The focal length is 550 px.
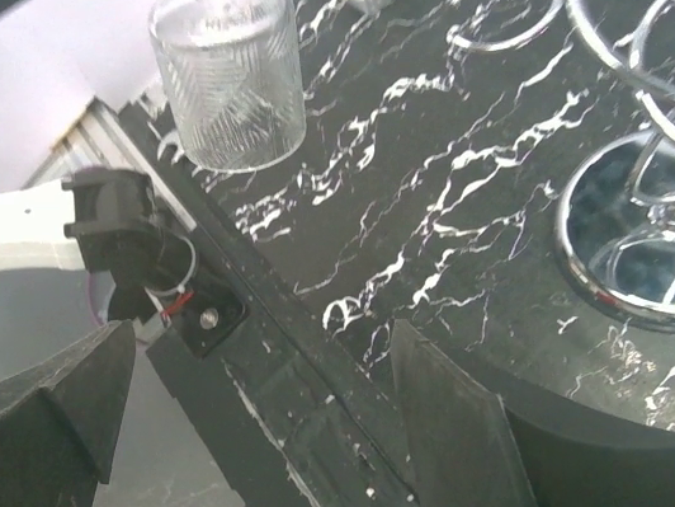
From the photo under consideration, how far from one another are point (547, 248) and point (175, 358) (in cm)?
34.2

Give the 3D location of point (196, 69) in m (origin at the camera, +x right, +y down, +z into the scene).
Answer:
(-0.061, -0.079, 0.231)

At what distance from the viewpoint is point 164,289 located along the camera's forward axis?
1.703ft

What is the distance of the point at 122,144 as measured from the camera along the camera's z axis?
2.228 ft

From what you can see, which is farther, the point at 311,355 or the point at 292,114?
the point at 311,355

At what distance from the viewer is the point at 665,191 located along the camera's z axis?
41.7cm

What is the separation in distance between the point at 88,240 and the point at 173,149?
237 millimetres

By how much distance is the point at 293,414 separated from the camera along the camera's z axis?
46.0 centimetres

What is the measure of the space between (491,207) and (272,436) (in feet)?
0.853

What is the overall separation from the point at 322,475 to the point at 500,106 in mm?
342

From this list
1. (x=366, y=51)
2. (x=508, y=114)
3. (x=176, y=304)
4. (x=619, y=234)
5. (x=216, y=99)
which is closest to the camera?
(x=216, y=99)

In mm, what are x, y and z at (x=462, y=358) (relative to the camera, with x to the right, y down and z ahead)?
(25, 22, 117)

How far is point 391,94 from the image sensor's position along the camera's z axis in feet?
1.775

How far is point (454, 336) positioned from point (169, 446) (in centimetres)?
27.4

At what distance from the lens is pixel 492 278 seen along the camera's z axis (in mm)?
440

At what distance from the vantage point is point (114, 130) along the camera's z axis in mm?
696

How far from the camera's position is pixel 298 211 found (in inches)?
20.94

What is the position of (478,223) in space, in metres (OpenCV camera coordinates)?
(0.112, -0.024, 0.461)

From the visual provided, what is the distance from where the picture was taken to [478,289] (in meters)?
0.441

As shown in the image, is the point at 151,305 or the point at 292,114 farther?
the point at 151,305

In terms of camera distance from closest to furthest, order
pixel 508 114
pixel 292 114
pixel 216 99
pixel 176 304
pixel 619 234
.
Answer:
pixel 216 99 → pixel 292 114 → pixel 619 234 → pixel 508 114 → pixel 176 304

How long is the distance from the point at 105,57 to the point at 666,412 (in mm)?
702
